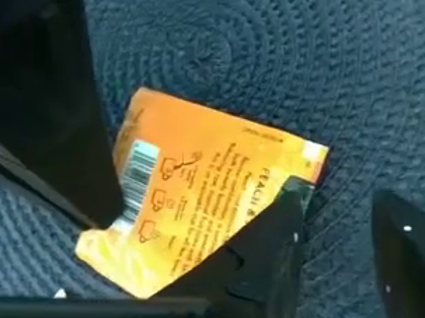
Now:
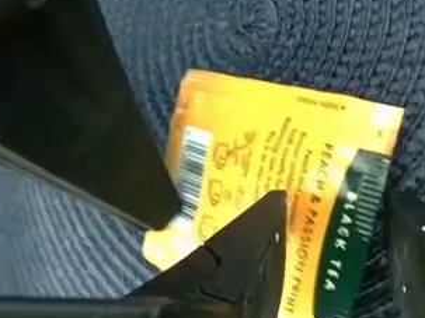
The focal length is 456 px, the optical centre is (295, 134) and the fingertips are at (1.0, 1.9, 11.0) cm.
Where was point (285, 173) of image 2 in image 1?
[226, 188]
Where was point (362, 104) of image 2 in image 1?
[296, 140]
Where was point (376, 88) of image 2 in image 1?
[310, 132]
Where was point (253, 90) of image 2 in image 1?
[202, 115]
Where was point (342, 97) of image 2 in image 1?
[281, 132]
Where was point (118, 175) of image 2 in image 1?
[79, 175]
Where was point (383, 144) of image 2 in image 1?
[310, 173]
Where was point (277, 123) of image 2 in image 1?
[222, 147]
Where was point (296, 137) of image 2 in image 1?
[239, 160]
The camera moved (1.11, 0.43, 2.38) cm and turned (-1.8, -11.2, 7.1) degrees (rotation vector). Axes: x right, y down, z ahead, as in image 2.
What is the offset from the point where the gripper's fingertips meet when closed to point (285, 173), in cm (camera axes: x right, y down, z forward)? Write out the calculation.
Same point in image 1: (226, 188)
Lens distortion: small
Corrected for the turn = (226, 188) rotated by (1.8, 11.2, -7.1) degrees = (322, 176)
Parallax in x = 322 - 285 = 37 px
Pixels from centre = 322 - 295 = 27 px
Depth = (focal length * move right - pixels from centre * move ahead) / parallax = (456 * 1.11 - 27 * 2.38) / 37 = (506.16 - 64.26) / 37 = 441.9 / 37 = 11.9 cm
Right of the camera = (x - centre x) * depth / focal length = (285 - 295) * 11.9 / 456 = -0.3 cm
Down from the camera = (y - centre y) * depth / focal length = (173 - 134) * 11.9 / 456 = 1.0 cm
From the fingertips = (right, down, depth) - fingertips = (-0.3, 1.0, 11.9) - (1.0, 1.9, 11.0) = (-1.3, -0.9, 0.9) cm
Would closing now pinch that exact spot? maybe
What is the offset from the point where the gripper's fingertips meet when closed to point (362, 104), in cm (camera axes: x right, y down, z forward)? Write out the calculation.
Same point in image 1: (296, 140)
Lens distortion: small
Corrected for the turn = (296, 140) rotated by (1.8, 11.2, -7.1) degrees = (386, 120)
Parallax in x = 386 - 362 = 24 px
Pixels from centre = 386 - 295 = 91 px
Depth = (focal length * move right - pixels from centre * move ahead) / parallax = (456 * 1.11 - 91 * 2.38) / 24 = (506.16 - 216.58) / 24 = 289.58 / 24 = 12.1 cm
Right of the camera = (x - centre x) * depth / focal length = (362 - 295) * 12.1 / 456 = 1.8 cm
Down from the camera = (y - centre y) * depth / focal length = (104 - 134) * 12.1 / 456 = -0.8 cm
From the fingertips = (right, down, depth) - fingertips = (1.8, -0.8, 12.1) - (1.0, 1.9, 11.0) = (0.8, -2.7, 1.1) cm
Would closing now pinch that exact spot? no
